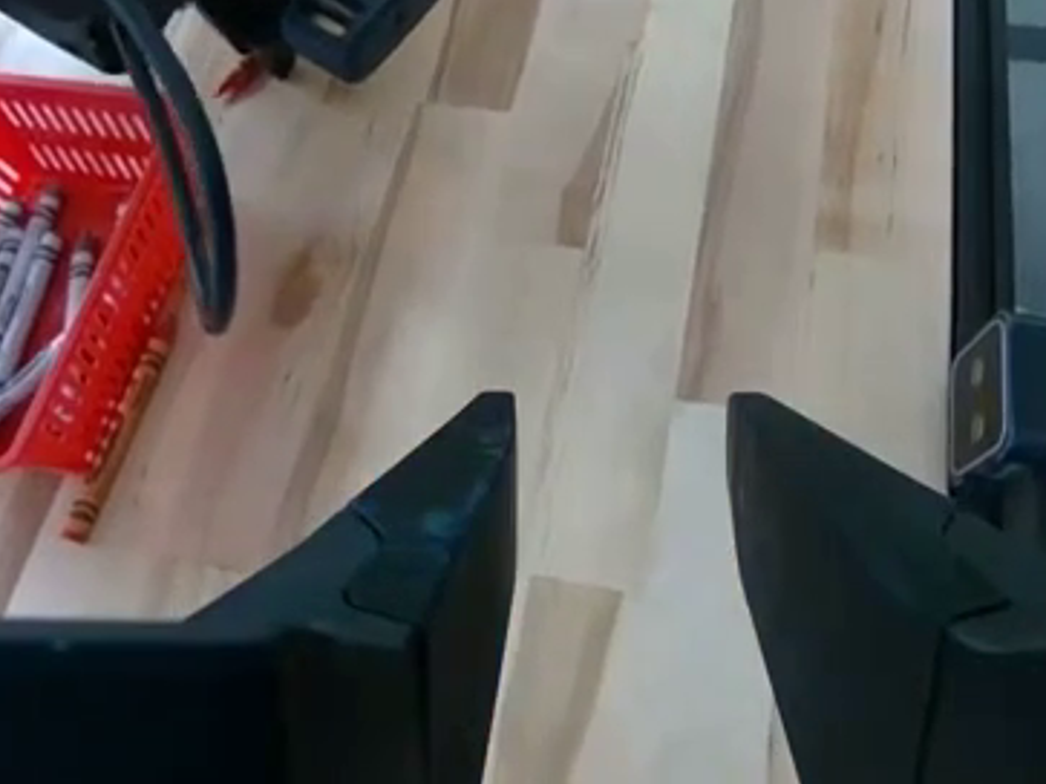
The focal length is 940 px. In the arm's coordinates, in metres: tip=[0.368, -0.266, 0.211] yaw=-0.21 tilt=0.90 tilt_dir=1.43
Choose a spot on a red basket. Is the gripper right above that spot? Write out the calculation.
Red basket: pixel (12, 136)
Where the gripper would land: (647, 696)
Offset right in the picture ≈ -0.257 m
Offset up in the picture ≈ 0.219 m
Picture right, in the arm's axes = (cos(yaw), sin(yaw)) = (cos(-0.21), sin(-0.21)) = (0.978, -0.208)
Picture up, in the arm's axes = (-sin(yaw), cos(yaw)) = (0.208, 0.978)
Move = offset right × picture right + offset up × picture up = -0.257 × (0.978, -0.208) + 0.219 × (0.208, 0.978) = (-0.206, 0.268) m
Target = tip + move = (0.368, -0.266) + (-0.206, 0.268) = (0.162, 0.002) m
Distance to move = √((-0.206)² + 0.268²) = 0.338 m
Lined up (within 0.02 m)? 0.338 ≥ 0.02, so no
